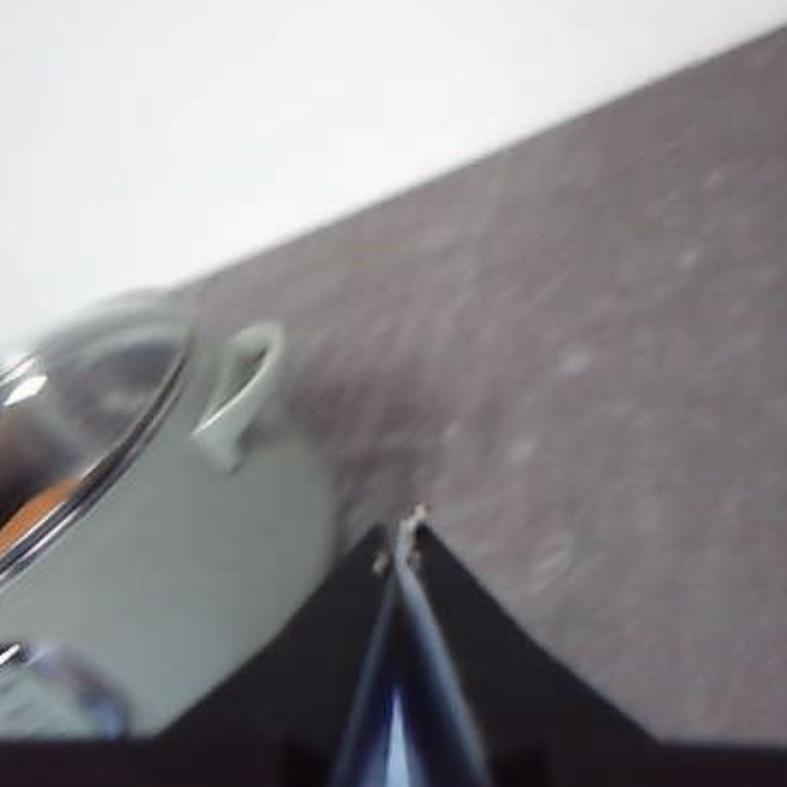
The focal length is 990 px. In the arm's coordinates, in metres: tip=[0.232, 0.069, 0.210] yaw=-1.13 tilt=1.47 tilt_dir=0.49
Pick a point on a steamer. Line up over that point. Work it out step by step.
Steamer: at (95, 562)
Where the gripper would land: below the image
Error right in the image ≈ -0.167 m
Error up in the image ≈ 0.181 m
Image right, in the arm's axes = (cos(yaw), sin(yaw)) = (cos(-1.13), sin(-1.13)) = (0.427, -0.904)
Image up, in the arm's axes = (-sin(yaw), cos(yaw)) = (0.904, 0.427)
Move = error right × image right + error up × image up = -0.167 × (0.427, -0.904) + 0.181 × (0.904, 0.427) = (0.092, 0.228) m
Target = tip + move = (0.232, 0.069) + (0.092, 0.228) = (0.324, 0.297) m
Distance to move = √(0.092² + 0.228²) = 0.246 m
Lined up to begin with (within 0.02 m)? 0.246 ≥ 0.02, so no
